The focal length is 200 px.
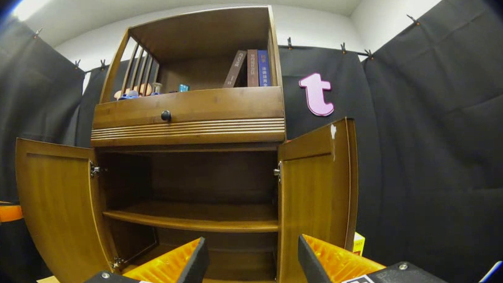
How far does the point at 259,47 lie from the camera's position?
0.844 metres

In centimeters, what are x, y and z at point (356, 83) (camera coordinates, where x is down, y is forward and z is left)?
(-42.2, 108.3, -67.6)

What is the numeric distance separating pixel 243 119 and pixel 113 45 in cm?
233.3

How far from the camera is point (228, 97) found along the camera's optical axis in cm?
46.5

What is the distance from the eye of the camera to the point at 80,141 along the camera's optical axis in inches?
31.77

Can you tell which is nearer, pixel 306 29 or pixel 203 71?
pixel 203 71

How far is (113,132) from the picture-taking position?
0.443 meters

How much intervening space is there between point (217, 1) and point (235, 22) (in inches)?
75.67

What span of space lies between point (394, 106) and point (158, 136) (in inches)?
46.67

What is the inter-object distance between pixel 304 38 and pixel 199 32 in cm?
155.7

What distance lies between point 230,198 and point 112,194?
0.473 metres

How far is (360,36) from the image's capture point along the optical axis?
1813 mm

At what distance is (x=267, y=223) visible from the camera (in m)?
0.475

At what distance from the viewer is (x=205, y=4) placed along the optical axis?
73.65 inches

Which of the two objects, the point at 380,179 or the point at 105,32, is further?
the point at 105,32

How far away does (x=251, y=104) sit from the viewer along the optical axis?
0.461m

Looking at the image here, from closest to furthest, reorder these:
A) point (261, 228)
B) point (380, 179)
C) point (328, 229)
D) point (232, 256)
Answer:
point (328, 229), point (261, 228), point (232, 256), point (380, 179)

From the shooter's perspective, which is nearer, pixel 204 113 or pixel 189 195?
pixel 204 113

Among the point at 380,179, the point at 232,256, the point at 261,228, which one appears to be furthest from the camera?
the point at 380,179

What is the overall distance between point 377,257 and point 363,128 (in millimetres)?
933

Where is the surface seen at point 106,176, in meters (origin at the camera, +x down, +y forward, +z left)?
(0.126, 0.500, 0.469)

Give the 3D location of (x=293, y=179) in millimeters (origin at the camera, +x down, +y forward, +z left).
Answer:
(79, 353, -77)

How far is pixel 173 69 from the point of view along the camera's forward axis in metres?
0.910
